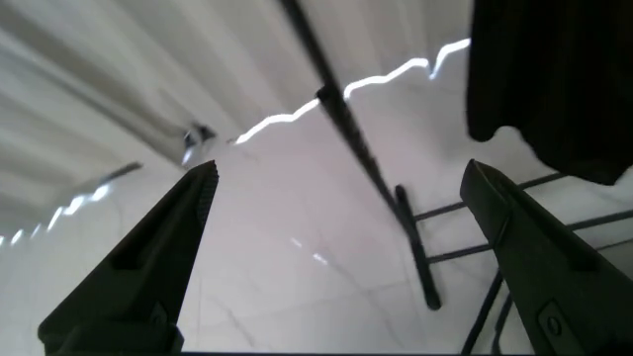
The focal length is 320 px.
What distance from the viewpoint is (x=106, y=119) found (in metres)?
1.265

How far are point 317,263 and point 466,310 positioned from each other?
1.595ft

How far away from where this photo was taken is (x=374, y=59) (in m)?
1.314

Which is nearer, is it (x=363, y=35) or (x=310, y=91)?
(x=363, y=35)

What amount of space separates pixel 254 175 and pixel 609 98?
119.8 centimetres

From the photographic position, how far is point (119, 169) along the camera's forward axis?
1695 millimetres

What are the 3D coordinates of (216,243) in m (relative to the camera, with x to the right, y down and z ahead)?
(-0.416, 0.273, 1.356)

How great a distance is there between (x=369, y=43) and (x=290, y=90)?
14.99 inches

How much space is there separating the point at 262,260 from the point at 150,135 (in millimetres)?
772

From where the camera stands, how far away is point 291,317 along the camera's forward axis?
109.3 cm

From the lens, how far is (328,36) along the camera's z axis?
119.9 cm

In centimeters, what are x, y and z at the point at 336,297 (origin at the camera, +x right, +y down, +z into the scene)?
(7.4, 39.1, 106.1)

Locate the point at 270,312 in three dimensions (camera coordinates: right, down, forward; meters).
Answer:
(-0.155, 0.473, 1.129)

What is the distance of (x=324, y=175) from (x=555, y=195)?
2.483 ft

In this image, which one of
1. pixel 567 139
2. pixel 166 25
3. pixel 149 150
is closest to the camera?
pixel 567 139

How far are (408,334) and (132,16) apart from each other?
1.294m

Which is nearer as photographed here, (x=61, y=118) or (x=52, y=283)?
(x=61, y=118)

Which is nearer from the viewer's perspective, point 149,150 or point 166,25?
point 166,25

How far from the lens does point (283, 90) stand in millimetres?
1391

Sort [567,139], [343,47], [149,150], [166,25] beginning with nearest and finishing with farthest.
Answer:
[567,139] < [166,25] < [343,47] < [149,150]

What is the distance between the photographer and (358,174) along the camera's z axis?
1234mm

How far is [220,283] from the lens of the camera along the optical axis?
1264 mm

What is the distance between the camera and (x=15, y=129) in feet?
4.366
